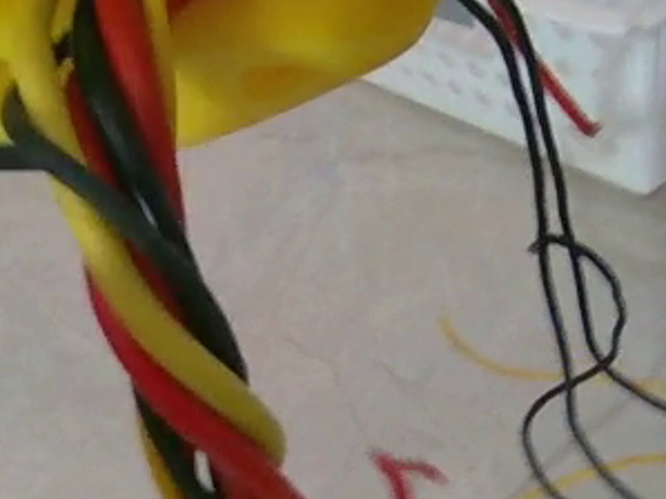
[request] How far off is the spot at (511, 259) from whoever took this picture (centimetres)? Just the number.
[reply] 34.4
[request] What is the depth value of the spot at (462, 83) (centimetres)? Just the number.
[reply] 37.5
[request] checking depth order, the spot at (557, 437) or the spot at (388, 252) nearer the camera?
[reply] spot at (557, 437)
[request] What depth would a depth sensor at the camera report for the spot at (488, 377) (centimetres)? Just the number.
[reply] 30.9
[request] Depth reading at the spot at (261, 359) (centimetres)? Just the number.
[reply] 33.9
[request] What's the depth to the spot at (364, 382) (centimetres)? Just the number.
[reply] 32.1
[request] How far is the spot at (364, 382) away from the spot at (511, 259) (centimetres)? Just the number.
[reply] 7.4
